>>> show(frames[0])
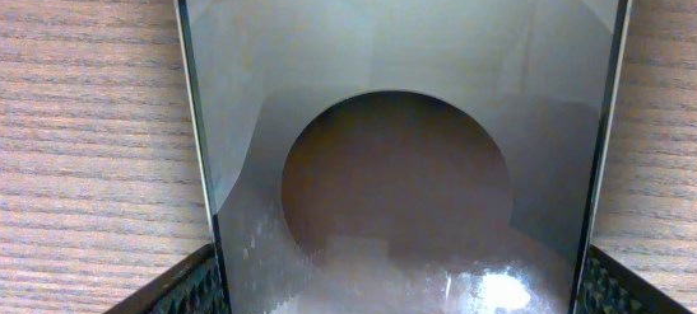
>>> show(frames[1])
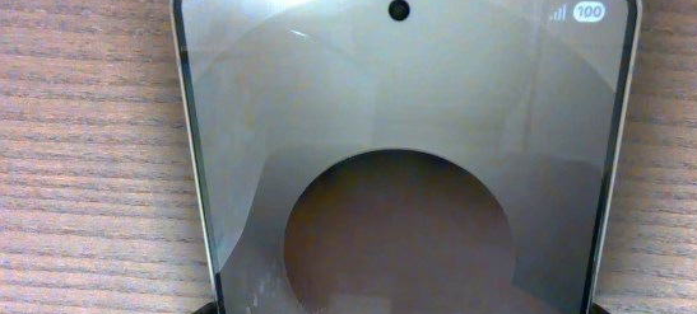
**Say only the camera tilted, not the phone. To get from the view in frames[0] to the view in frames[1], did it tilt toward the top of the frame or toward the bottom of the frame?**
toward the top of the frame

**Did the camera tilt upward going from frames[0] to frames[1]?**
yes

